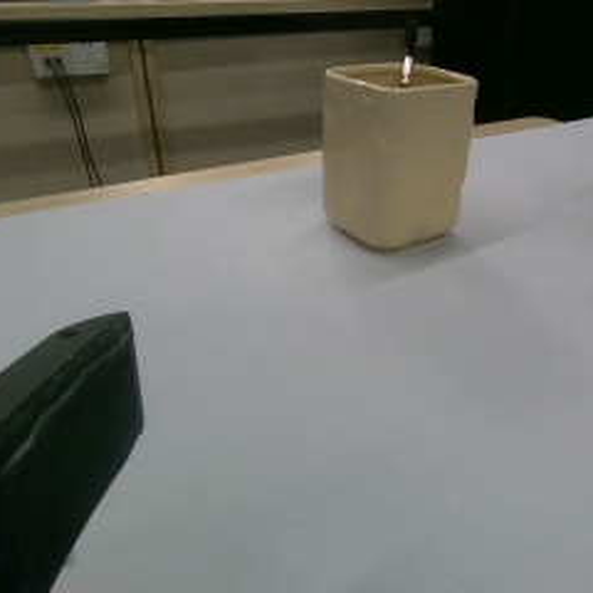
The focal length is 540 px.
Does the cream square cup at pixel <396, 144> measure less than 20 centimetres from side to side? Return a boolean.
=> true
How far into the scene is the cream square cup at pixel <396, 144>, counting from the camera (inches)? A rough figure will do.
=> 13 inches
